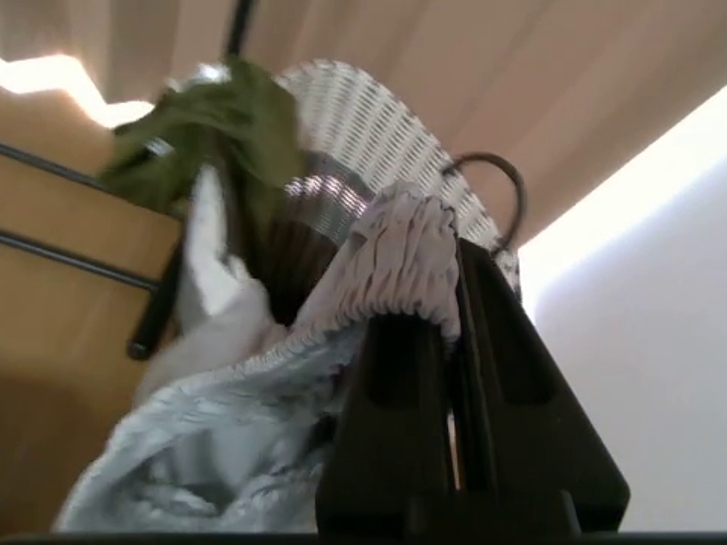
depth gap pixel 714,333 vs pixel 250,132 (cm) = 20.6
pixel 612,283 depth (cm) = 84.3
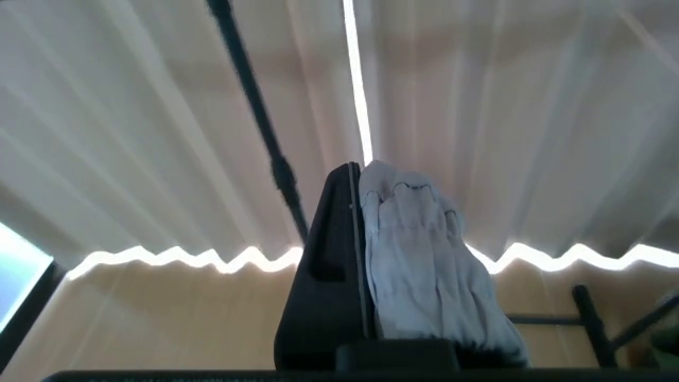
pixel 116,226 depth (cm) = 125.9
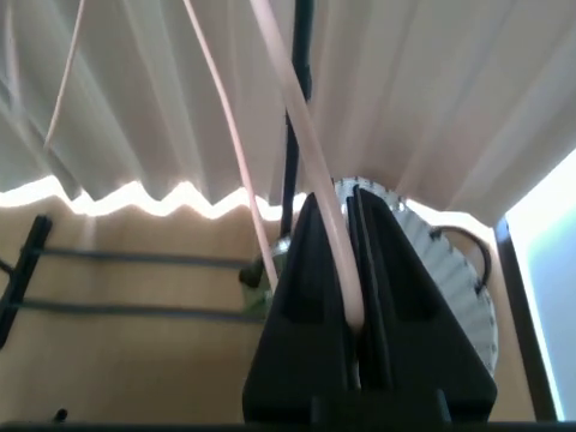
pixel 196,294 depth (cm) = 107.9
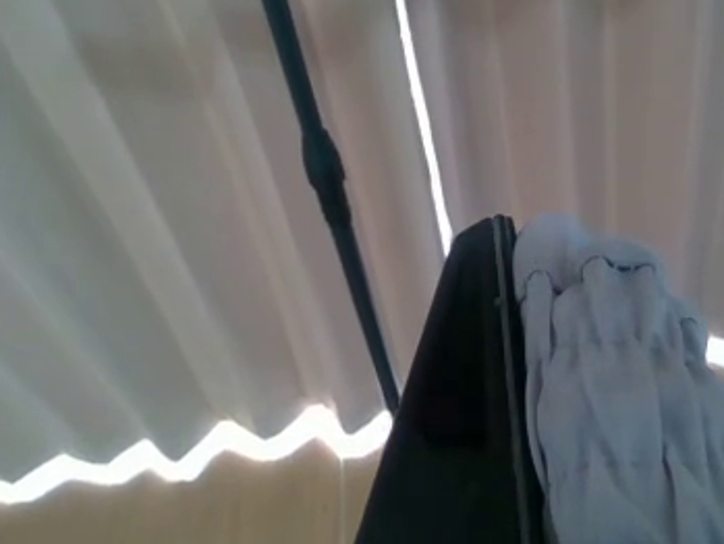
pixel 305,472 depth (cm) = 130.9
